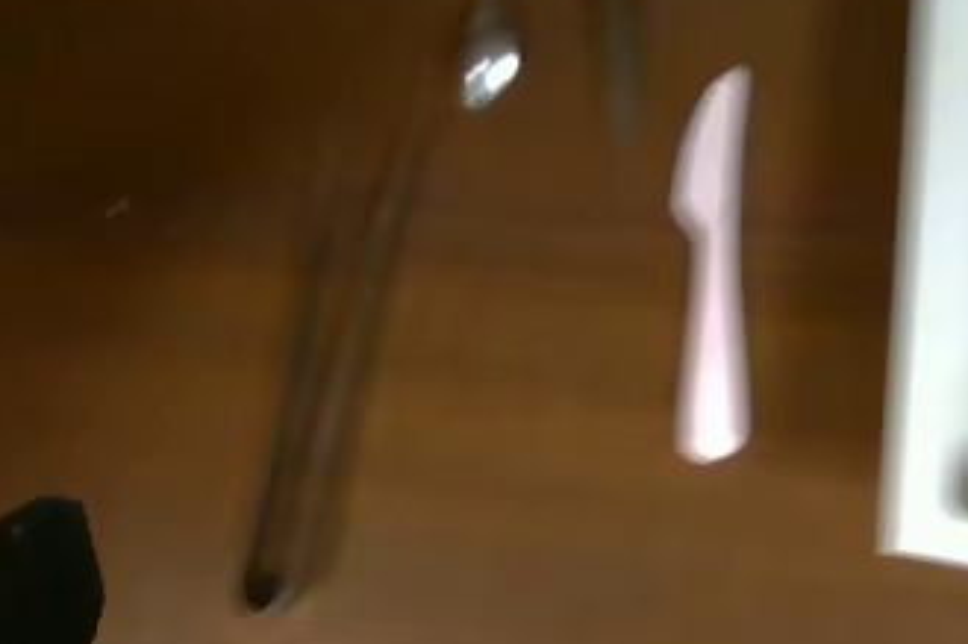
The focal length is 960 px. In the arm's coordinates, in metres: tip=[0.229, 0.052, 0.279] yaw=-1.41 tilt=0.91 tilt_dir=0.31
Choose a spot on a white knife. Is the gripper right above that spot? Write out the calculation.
White knife: pixel (707, 186)
Where the gripper would land: (696, 628)
Gap right in the image ≈ 0.014 m
Gap up in the image ≈ 0.180 m
Image right, in the arm's axes = (cos(yaw), sin(yaw)) = (cos(-1.41), sin(-1.41)) = (0.160, -0.987)
Image up, in the arm's axes = (-sin(yaw), cos(yaw)) = (0.987, 0.160)
Move = gap right * image right + gap up * image up = 0.014 * (0.160, -0.987) + 0.180 * (0.987, 0.160) = (0.180, 0.015) m
Goal = tip + move = (0.229, 0.052) + (0.180, 0.015) = (0.409, 0.067) m
Length of the move = sqrt(0.180^2 + 0.015^2) = 0.181 m
Lined up (within 0.02 m)? 0.181 >= 0.02, so no
